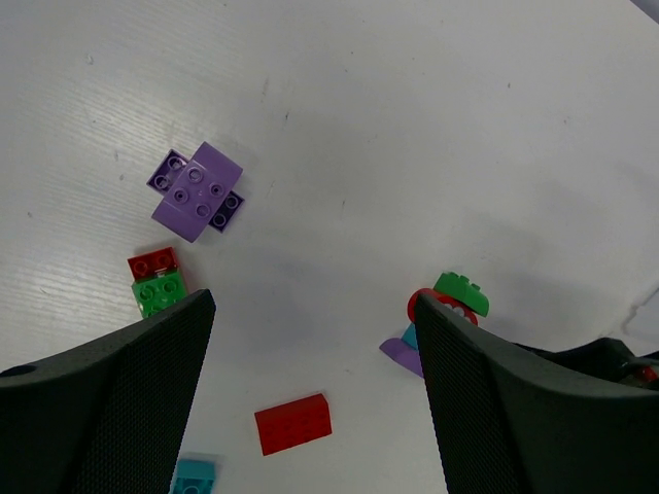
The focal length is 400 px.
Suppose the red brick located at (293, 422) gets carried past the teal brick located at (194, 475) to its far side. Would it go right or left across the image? left
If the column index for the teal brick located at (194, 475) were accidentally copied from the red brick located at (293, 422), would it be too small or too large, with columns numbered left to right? too large
